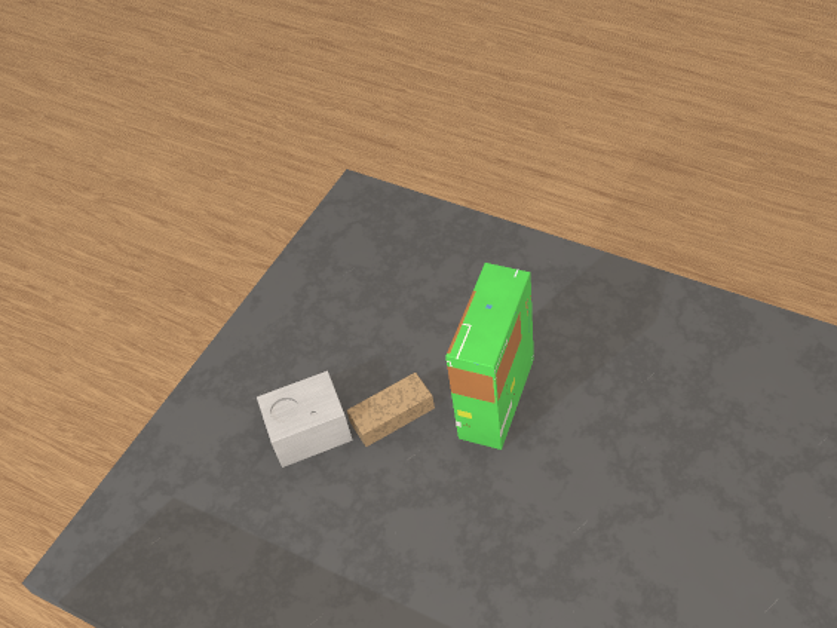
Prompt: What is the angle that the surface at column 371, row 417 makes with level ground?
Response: 1 degree

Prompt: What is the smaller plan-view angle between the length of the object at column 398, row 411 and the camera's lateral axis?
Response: 30 degrees

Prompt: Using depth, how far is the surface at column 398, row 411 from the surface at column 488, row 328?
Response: 17.3 cm

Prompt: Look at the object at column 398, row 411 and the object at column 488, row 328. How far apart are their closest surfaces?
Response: 3.9 cm

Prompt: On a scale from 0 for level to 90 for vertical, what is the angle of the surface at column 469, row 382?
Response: 90 degrees

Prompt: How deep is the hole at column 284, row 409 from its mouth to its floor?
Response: 0.4 cm

